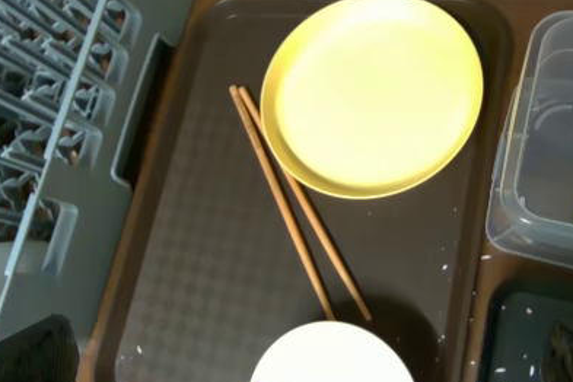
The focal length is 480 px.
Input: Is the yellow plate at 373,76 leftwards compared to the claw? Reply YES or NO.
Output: NO
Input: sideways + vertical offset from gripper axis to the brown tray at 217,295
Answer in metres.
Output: left: 0.075 m, down: 0.183 m
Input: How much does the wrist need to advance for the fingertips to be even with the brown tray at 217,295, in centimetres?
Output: 25.9 cm
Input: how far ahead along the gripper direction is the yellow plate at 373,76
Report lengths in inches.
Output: 13.6 in
